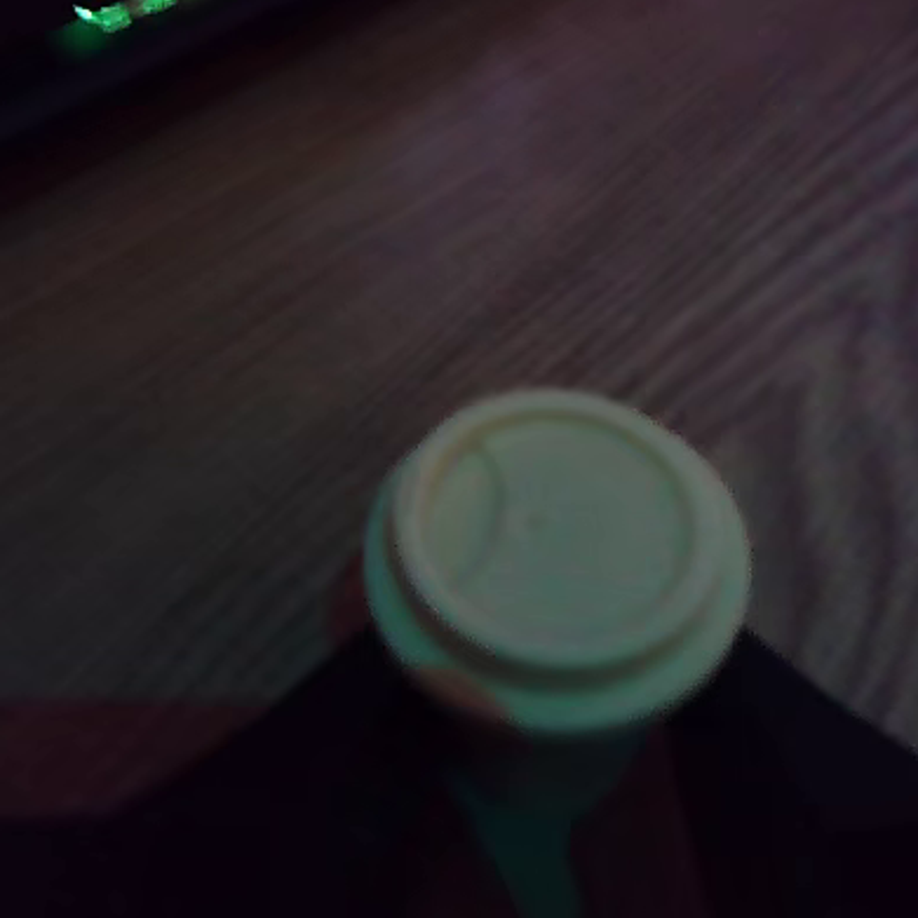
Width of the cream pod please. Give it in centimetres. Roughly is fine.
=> approx. 4 cm
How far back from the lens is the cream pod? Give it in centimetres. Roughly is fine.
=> approx. 10 cm
